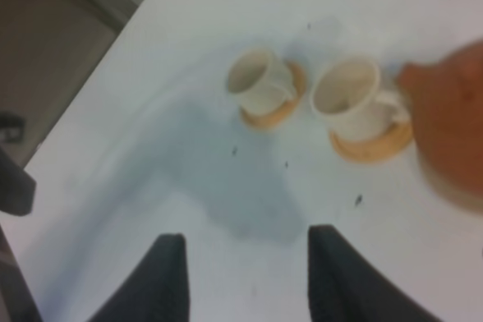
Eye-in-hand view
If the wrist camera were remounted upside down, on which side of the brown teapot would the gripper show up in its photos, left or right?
Right.

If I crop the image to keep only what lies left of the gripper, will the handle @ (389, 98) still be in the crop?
No.

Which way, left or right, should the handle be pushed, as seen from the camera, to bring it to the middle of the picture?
Left.

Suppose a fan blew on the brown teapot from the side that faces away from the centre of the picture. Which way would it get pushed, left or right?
Left.

